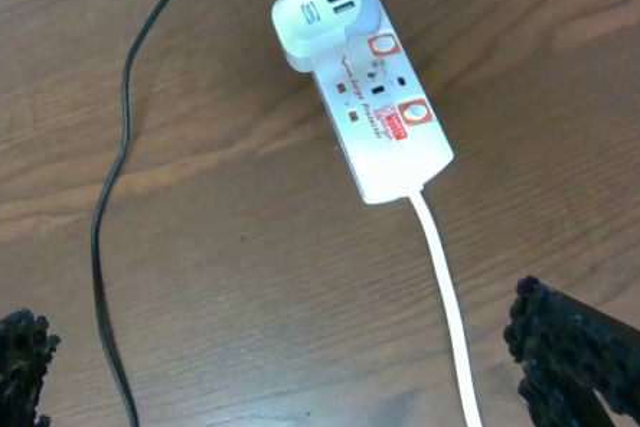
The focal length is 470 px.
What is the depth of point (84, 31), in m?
0.40
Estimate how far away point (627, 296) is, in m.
0.29
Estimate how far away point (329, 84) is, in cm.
32.8
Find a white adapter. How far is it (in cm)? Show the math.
Position in the image: (339, 38)
Edge pixels: (362, 197), (452, 153)
Apparent size = √((452 - 362)² + (197 - 153)²) = 100 px
Physical size ≈ 6.5 cm
Distance from the camera = focal length × physical size / apparent size = 470 × 6.5 / 100 = 30.6 cm
